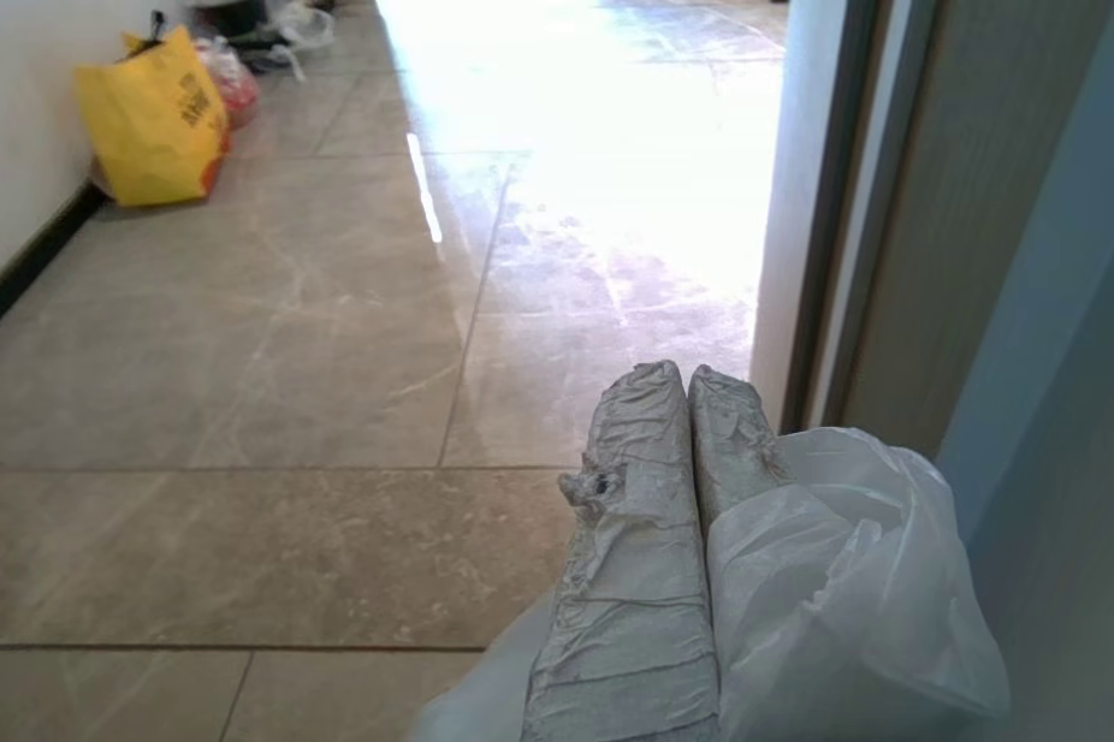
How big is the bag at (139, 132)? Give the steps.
Real span ~ 25.2 cm
Endpoints: (95, 150), (220, 100)
Span in the image = sqrt((220 - 95)**2 + (150 - 100)**2) = 135 px
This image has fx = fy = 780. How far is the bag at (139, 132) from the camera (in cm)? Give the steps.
Distance = focal length * real span / span in the image = 780 * 25.2 / 135 = 145.6 cm
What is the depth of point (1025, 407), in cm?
55.4
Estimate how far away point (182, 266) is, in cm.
133.6
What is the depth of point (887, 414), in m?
0.548
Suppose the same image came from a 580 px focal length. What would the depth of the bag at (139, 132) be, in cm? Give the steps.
Distance = focal length * real span / span in the image = 580 * 25.2 / 135 = 108.3 cm
